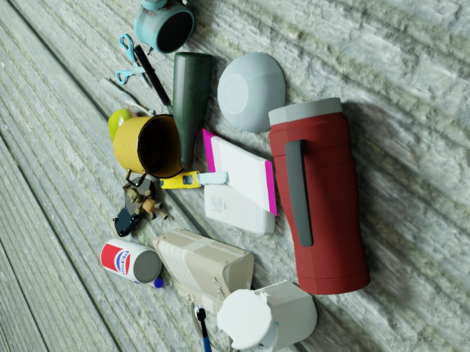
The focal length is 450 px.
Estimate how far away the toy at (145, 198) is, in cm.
81.6
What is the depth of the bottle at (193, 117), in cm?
67.7
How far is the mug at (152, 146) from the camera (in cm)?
73.1
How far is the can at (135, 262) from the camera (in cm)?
87.9
